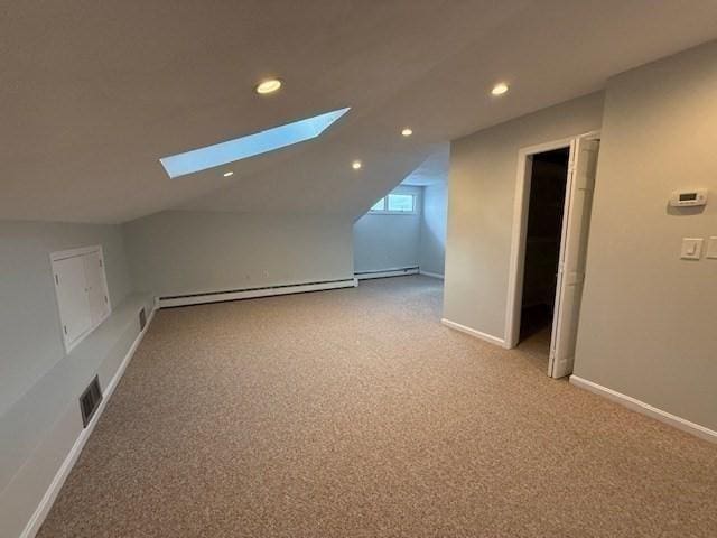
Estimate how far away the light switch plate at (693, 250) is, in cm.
191.6
